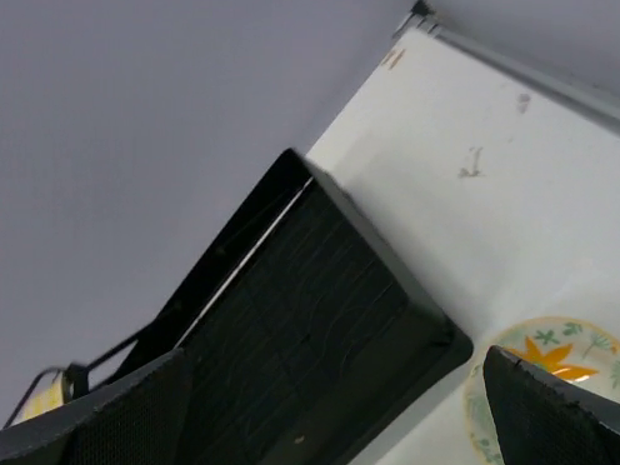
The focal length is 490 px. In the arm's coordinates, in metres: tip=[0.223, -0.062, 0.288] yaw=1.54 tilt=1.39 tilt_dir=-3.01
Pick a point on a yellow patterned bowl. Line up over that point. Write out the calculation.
Yellow patterned bowl: pixel (570, 348)
Spot straight below the gripper: (611, 445)
Offset right in the image ≈ -0.004 m
Offset up in the image ≈ 0.064 m
Image right, in the arm's axes = (cos(yaw), sin(yaw)) = (cos(1.54), sin(1.54)) = (0.031, 1.000)
Image up, in the arm's axes = (-sin(yaw), cos(yaw)) = (-1.000, 0.031)
Move = offset right × image right + offset up × image up = -0.004 × (0.031, 1.000) + 0.064 × (-1.000, 0.031) = (-0.064, -0.002) m
New position = tip + move = (0.223, -0.062) + (-0.064, -0.002) = (0.159, -0.064) m
Length of the move = √((-0.064)² + (-0.002)²) = 0.064 m
Already lined up (within 0.02 m)? 0.064 ≥ 0.02, so no
